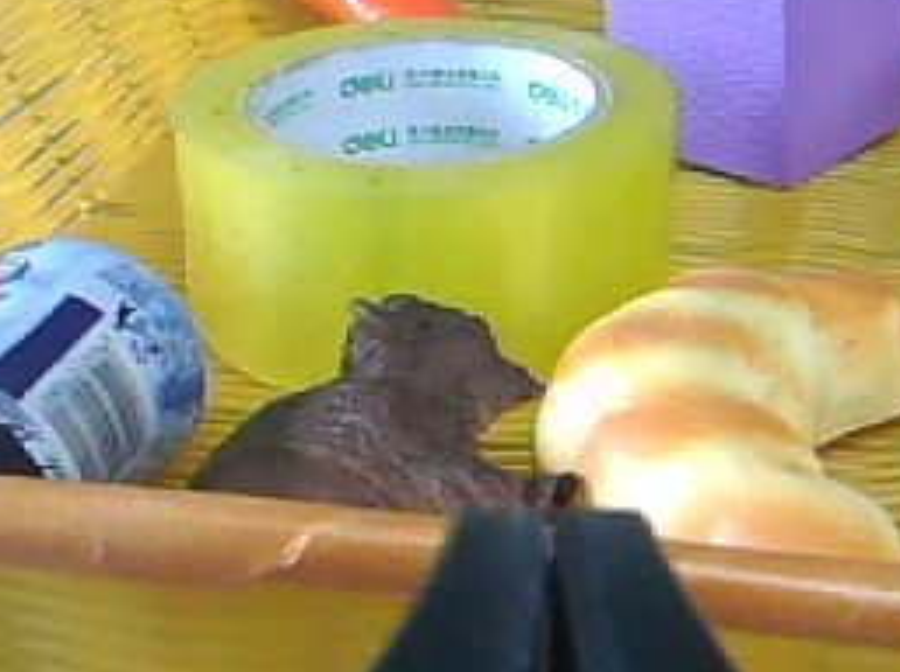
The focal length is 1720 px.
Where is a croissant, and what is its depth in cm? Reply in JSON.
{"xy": [733, 400], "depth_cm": 29.3}
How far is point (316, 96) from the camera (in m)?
0.402
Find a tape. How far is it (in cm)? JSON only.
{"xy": [425, 197], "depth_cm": 32.6}
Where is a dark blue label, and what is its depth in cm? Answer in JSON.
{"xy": [29, 369], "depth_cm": 27.9}
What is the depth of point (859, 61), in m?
0.448
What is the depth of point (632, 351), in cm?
29.5
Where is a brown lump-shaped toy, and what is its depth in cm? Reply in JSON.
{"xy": [365, 414], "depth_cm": 28.9}
